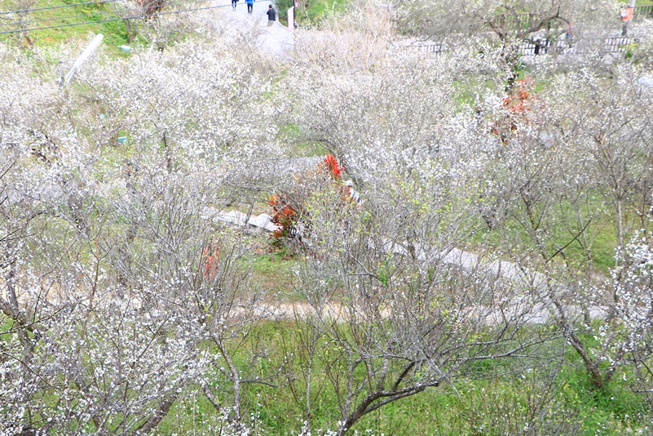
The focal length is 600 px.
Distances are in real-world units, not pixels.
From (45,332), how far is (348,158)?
28.6ft

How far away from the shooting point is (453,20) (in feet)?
89.2

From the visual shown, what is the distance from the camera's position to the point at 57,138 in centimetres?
1420

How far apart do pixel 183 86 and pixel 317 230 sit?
965 cm

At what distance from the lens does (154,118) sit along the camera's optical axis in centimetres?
1513

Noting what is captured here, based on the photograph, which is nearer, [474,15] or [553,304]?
[553,304]

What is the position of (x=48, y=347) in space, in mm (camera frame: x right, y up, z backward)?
(-3175, -1475, -6774)

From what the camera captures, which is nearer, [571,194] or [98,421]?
[98,421]

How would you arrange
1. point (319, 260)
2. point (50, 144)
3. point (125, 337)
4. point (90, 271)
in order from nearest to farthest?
1. point (125, 337)
2. point (319, 260)
3. point (90, 271)
4. point (50, 144)

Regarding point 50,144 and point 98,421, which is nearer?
point 98,421

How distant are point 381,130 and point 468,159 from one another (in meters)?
3.31

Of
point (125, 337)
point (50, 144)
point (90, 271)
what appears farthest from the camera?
point (50, 144)

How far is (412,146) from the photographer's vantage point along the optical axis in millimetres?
13186

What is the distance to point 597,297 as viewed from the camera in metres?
9.09

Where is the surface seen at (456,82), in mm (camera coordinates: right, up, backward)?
(5077, 5285, -23268)

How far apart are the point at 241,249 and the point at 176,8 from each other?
75.3ft

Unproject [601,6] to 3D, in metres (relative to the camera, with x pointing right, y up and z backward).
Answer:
(12.46, 9.60, -27.17)

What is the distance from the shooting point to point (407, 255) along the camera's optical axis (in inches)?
366

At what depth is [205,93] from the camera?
16976 millimetres

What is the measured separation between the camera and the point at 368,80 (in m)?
18.6

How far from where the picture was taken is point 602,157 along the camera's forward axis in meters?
11.8

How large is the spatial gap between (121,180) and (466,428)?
7.75 m

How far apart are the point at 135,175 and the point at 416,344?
694 centimetres
